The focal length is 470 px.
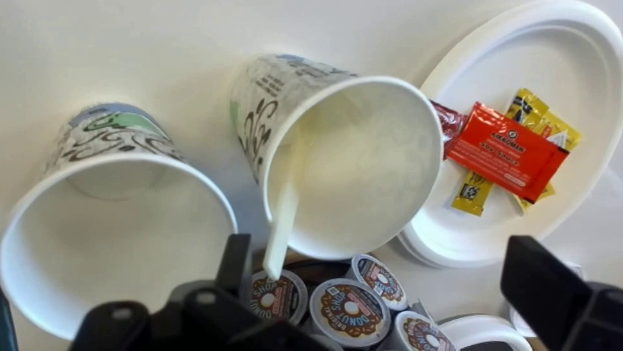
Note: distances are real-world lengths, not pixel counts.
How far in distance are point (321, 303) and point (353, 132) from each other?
10.6 centimetres

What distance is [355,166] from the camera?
0.263 meters

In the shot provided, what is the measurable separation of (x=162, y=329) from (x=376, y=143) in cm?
17.1

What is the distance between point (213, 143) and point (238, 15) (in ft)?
0.254

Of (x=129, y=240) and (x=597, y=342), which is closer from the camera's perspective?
(x=597, y=342)

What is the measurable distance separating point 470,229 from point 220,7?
28.2cm

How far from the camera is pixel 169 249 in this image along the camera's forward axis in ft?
0.758

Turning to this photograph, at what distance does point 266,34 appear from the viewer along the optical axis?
0.918 feet

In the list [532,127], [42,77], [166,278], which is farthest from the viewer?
[532,127]

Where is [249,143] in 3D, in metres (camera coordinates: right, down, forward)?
(-0.030, -0.015, 0.223)

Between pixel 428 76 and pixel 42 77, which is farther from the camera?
pixel 428 76

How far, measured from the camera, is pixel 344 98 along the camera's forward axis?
0.269m

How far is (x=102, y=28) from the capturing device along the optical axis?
0.796ft

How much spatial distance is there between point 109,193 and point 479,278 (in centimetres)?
35.3

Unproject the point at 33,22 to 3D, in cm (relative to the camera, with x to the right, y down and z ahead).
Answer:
(-13.7, -7.5, 22.9)

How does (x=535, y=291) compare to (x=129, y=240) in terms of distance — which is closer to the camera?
(x=535, y=291)

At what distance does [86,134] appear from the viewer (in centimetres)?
19.7

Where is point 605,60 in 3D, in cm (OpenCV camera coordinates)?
(22.6, -8.8, 37.9)

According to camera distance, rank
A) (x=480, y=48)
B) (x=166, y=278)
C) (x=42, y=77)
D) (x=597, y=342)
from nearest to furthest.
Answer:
1. (x=597, y=342)
2. (x=166, y=278)
3. (x=42, y=77)
4. (x=480, y=48)

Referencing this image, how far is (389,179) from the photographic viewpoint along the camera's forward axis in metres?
0.244

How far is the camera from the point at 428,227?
0.391m

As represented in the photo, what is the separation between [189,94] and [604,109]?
0.342 meters

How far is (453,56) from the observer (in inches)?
12.64
